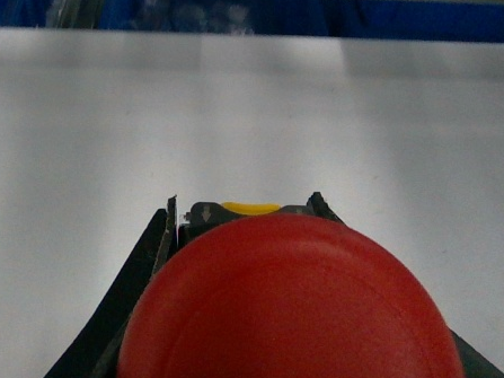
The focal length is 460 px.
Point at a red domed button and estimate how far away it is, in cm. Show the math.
Location: (290, 306)
Endpoints: (140, 299), (431, 299)
Apparent size = 431 - 140 = 291 px
True size ≈ 4.0 cm
Distance from the camera = focal length · true size / apparent size = 460 · 4.0 / 291 = 6.3 cm
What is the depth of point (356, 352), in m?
0.057
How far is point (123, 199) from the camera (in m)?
0.273
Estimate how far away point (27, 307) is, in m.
0.239
